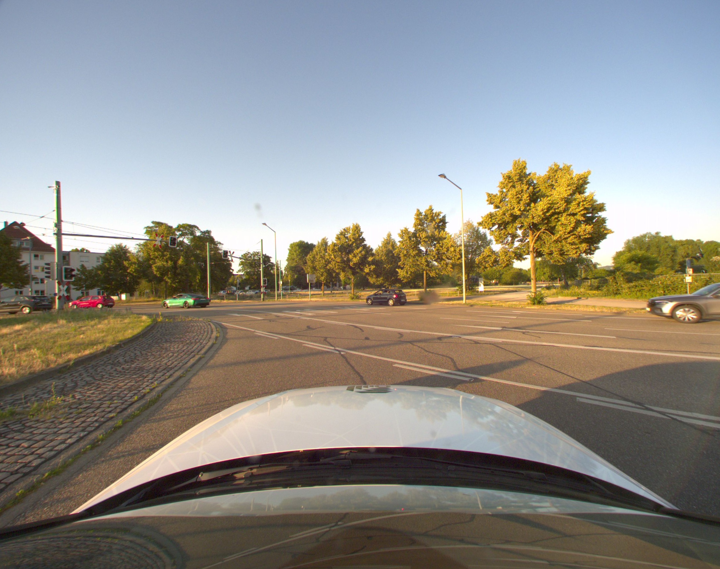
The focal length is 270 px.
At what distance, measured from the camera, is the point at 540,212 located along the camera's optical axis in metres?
16.1

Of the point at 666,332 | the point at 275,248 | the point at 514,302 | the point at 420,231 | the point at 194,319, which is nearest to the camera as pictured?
the point at 666,332

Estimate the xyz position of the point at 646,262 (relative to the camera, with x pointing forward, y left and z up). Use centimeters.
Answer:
(5864, -6127, 444)

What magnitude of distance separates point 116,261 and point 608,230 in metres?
64.9

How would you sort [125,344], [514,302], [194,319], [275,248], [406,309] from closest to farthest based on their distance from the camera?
1. [125,344]
2. [194,319]
3. [406,309]
4. [514,302]
5. [275,248]

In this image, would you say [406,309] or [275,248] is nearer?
[406,309]

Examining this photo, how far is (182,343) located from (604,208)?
79.4 ft

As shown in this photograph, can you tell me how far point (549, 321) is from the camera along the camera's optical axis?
1153 centimetres

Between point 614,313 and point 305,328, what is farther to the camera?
point 614,313

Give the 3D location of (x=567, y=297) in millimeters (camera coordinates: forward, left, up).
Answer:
(22879, -17181, -1273)

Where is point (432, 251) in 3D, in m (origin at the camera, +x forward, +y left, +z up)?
(26.24, -6.58, 3.08)

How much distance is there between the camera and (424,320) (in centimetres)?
1230

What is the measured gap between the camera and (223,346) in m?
7.00

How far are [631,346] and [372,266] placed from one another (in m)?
26.5

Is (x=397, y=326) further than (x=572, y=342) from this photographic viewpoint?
Yes

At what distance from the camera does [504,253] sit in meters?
20.3

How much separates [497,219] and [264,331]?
704 inches

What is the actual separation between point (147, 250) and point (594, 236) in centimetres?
5000

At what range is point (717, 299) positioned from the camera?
10.2m

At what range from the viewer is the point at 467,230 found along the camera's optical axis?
106ft

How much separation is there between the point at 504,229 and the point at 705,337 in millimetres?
12940

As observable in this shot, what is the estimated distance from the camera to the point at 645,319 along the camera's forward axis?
38.4 ft

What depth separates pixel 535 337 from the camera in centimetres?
783
